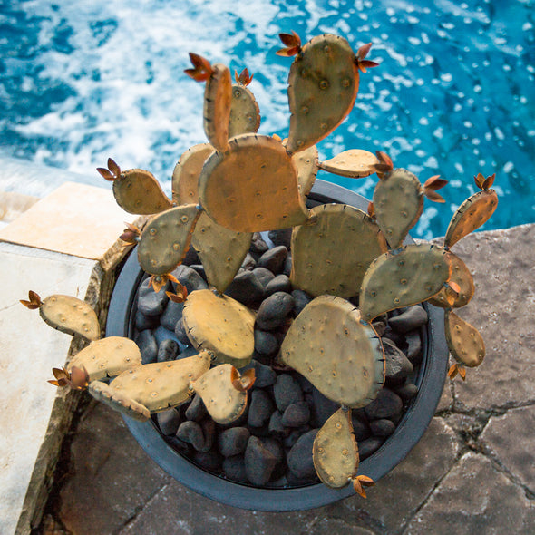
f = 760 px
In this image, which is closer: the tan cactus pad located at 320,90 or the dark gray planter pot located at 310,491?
The tan cactus pad
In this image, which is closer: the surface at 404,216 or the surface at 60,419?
The surface at 404,216
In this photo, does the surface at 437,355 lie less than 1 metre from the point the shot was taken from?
No
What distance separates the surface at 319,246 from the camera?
About 1.35 metres
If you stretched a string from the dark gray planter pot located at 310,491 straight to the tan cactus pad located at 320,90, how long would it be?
About 0.69 metres
